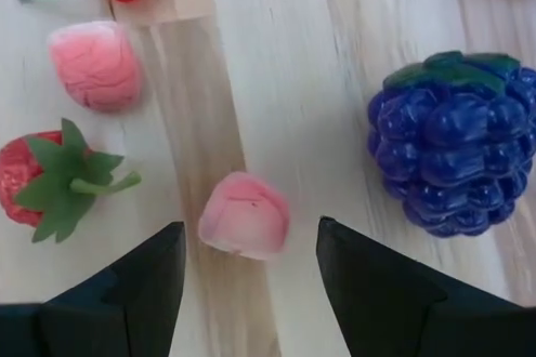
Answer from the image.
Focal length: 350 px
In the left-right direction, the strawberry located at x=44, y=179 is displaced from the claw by 5.9 centimetres to the left.
